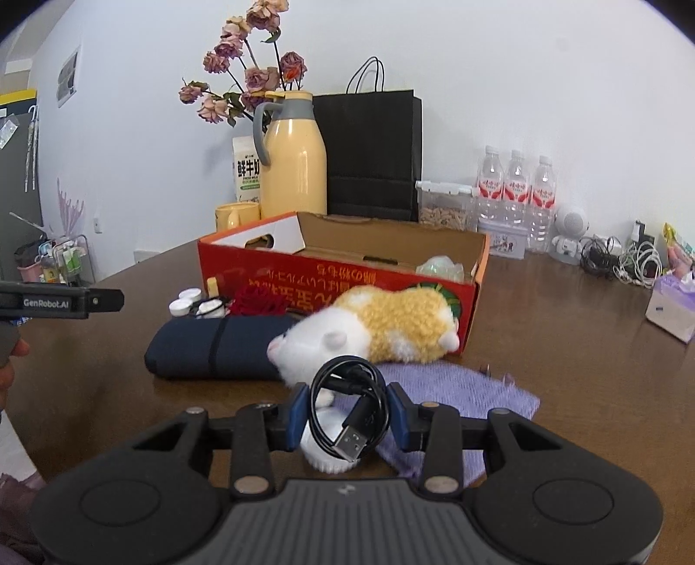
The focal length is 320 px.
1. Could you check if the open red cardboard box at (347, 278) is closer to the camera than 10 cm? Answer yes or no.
no
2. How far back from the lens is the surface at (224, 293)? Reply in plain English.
Maybe 38.1 cm.
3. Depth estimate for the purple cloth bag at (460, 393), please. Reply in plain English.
About 20.1 cm from the camera.
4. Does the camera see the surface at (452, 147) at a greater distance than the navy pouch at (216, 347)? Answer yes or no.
yes
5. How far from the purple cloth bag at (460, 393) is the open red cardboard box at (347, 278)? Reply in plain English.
14.7 cm or so.
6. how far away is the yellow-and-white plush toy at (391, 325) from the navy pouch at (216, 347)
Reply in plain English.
13.6 cm or so.
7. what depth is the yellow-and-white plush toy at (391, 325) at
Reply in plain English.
Estimated at 22.6 cm.
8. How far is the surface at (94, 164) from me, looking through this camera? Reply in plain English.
Its depth is about 113.3 cm.
